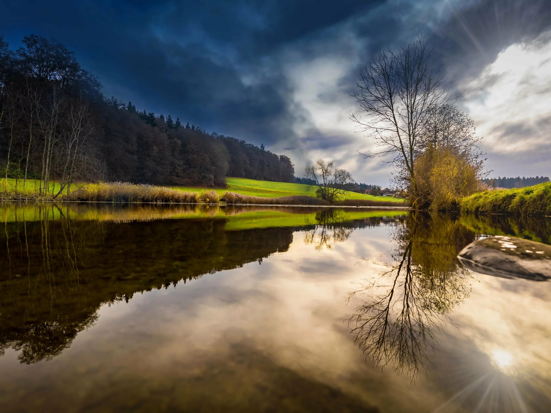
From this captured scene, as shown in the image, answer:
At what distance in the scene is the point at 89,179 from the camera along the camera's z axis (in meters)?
22.2

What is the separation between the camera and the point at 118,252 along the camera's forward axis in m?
3.27

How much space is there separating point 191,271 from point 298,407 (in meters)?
1.97

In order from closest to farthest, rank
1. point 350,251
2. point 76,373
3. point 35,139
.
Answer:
point 76,373 < point 350,251 < point 35,139

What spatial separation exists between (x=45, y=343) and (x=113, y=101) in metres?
46.9

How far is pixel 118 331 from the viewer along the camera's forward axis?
1405 mm

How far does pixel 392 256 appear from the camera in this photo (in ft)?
12.2

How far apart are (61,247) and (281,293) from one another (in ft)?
10.5

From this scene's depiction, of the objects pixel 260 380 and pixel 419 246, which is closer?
pixel 260 380

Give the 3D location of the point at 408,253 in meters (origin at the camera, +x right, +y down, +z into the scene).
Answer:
(1.94, 0.69, 3.92)

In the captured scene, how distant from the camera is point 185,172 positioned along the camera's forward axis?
4292 cm

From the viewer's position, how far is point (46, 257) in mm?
2891

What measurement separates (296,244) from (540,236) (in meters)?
4.37

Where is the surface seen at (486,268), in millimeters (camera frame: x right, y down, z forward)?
(2393, 704, 3082)

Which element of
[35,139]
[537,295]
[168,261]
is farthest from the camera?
[35,139]

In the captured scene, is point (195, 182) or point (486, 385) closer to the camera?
point (486, 385)

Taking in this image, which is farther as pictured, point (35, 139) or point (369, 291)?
point (35, 139)

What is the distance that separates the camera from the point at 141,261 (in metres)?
2.87

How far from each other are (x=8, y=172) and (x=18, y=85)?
30.6ft

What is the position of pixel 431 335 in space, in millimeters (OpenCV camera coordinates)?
(870, 724, 1501)

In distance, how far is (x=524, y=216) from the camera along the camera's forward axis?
1042 cm

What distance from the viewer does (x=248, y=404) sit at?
91 centimetres

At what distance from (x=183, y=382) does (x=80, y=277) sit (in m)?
1.88
